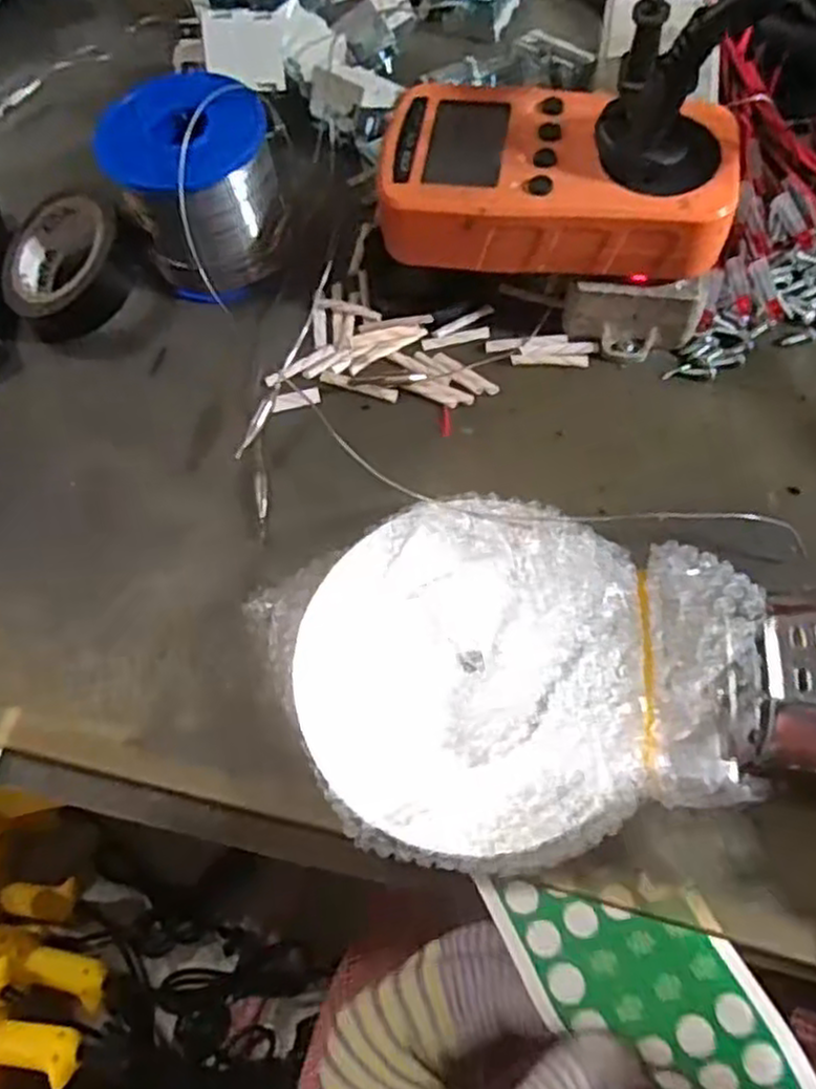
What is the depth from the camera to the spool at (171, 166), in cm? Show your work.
Edges: (189, 70), (189, 295)
Physical span across the view ≈ 9.4 cm
Apparent span = 295 − 70 = 225 px
Focal length ≈ 770 px
Distance = focal length × physical span / apparent span = 770 × 9.4 / 225 = 32.2 cm
